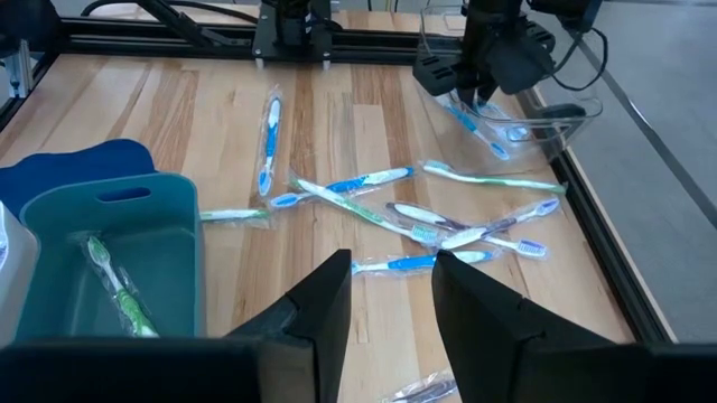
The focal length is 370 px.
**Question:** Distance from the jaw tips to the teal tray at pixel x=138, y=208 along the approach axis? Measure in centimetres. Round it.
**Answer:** 24 cm.

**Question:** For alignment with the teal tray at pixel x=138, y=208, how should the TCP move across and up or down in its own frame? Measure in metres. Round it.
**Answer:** Left 0.23 m / down 0.08 m.

